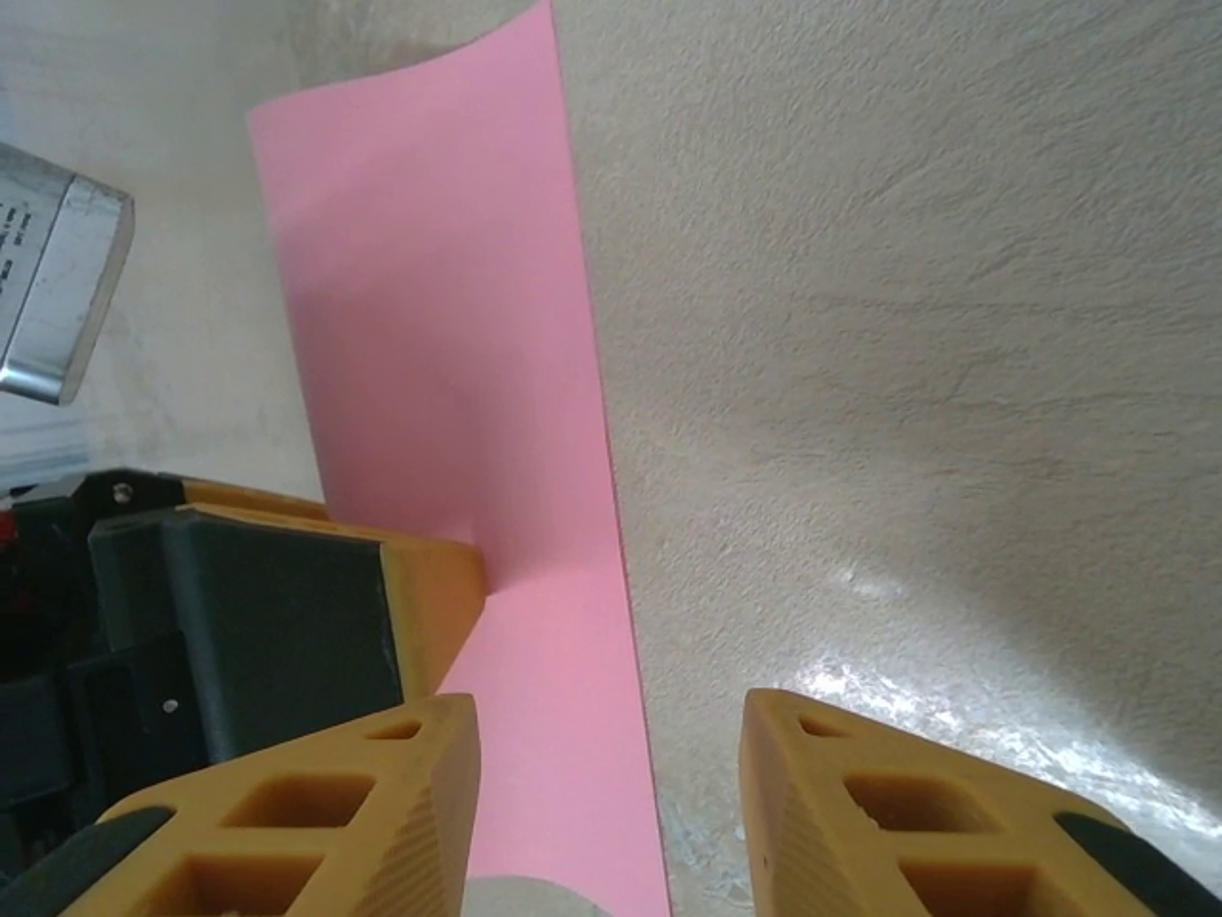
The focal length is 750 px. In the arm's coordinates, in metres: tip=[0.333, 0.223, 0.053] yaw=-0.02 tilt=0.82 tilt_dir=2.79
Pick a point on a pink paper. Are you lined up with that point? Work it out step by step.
Pink paper: at (422, 199)
Going straight down, the gripper lands at: (797, 622)
Gap right in the image ≈ -0.103 m
Gap up in the image ≈ 0.073 m
Image right, in the arm's axes = (cos(yaw), sin(yaw)) = (cos(-0.02), sin(-0.02)) = (1.000, -0.020)
Image up, in the arm's axes = (-sin(yaw), cos(yaw)) = (0.020, 1.000)
Move = gap right · image right + gap up · image up = -0.103 · (1.000, -0.020) + 0.073 · (0.020, 1.000) = (-0.102, 0.075) m
Target = tip + move = (0.333, 0.223) + (-0.102, 0.075) = (0.231, 0.298) m
Distance to move = √((-0.102)² + 0.075²) = 0.127 m
Lined up (within 0.02 m)? 0.127 ≥ 0.02, so no
